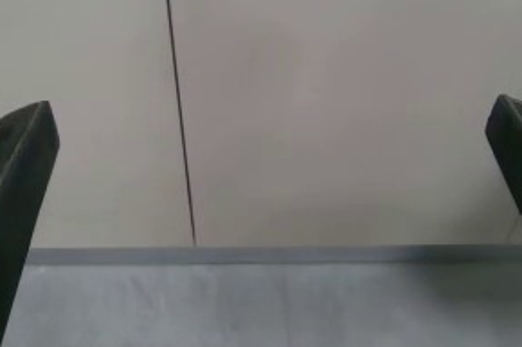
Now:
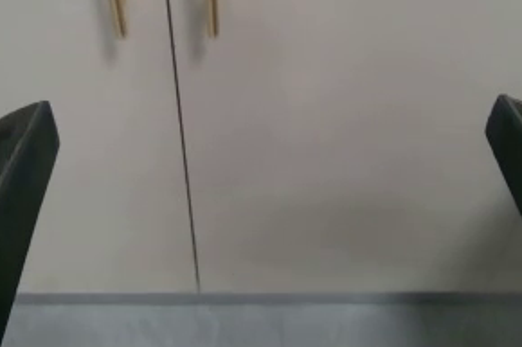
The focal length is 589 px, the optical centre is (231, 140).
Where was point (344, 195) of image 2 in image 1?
[354, 127]
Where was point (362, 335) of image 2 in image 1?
[372, 295]
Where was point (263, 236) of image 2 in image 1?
[264, 178]
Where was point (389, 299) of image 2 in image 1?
[394, 256]
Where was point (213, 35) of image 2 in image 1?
out of view
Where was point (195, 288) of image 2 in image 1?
[191, 243]
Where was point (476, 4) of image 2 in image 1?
out of view
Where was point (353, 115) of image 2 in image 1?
[365, 27]
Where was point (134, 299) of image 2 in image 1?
[124, 259]
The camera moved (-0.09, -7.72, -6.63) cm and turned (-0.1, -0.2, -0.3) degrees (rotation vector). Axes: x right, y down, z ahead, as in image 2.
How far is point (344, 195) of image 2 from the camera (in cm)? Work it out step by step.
Same point in image 1: (354, 127)
Lens distortion: small
With the camera's turn undone = (354, 127) rotated by (0.1, 0.2, 0.3) degrees = (356, 127)
Parallax in y = 127 - 195 = -68 px
Pixels from centre = 127 - 140 = -13 px
Depth = (focal length * move down - pixels from centre * move ahead) / parallax = (589 * (-7.72) - (-13) * (-6.63)) / (-68) = (-4547.08 - 86.19) / (-68) = -4633.27 / (-68) = 68.1 cm
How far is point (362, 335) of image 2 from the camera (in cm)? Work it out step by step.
Same point in image 1: (372, 295)
Lens distortion: small
With the camera's turn undone = (372, 295) rotated by (0.1, 0.2, 0.3) degrees = (373, 295)
Parallax in y = 295 - 335 = -40 px
Pixels from centre = 295 - 140 = 155 px
Depth = (focal length * move down - pixels from centre * move ahead) / parallax = (589 * (-7.72) - 155 * (-6.63)) / (-40) = (-4547.08 - (-1027.65)) / (-40) = -3519.43 / (-40) = 88.0 cm
